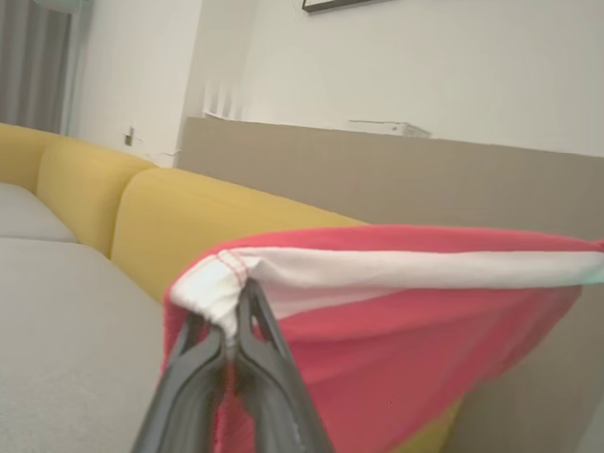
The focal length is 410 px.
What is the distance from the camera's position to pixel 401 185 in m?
1.027

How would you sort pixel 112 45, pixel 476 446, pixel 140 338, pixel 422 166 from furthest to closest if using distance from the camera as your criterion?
pixel 112 45 → pixel 422 166 → pixel 476 446 → pixel 140 338

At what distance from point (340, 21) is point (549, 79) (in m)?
0.760

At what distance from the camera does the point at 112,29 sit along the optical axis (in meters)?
2.353

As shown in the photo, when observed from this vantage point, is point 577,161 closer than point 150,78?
Yes

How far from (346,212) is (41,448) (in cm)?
87.1

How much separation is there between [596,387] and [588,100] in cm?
66.0

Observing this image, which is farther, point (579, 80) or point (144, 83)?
point (144, 83)

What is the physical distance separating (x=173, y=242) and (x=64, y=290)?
0.324 metres

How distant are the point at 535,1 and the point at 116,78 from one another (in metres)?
1.996

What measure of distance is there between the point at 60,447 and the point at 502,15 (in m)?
1.401

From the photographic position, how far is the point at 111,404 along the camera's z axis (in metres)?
0.537

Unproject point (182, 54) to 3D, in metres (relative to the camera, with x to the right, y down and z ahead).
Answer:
(-0.519, -0.748, 1.743)

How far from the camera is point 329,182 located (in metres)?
1.171

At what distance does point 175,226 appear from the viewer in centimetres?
110.5

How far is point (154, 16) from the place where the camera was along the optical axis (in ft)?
6.424

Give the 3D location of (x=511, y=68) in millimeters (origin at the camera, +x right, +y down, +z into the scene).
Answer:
(534, -409, 1179)

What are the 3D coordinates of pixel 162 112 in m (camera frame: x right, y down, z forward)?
(-0.646, -0.536, 1.836)

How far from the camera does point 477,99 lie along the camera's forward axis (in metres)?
1.227

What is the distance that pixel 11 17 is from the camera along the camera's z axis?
8.799 ft

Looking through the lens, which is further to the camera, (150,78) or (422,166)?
(150,78)

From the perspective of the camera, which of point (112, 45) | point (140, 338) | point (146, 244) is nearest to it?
point (140, 338)

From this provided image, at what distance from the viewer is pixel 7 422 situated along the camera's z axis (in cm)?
44.1
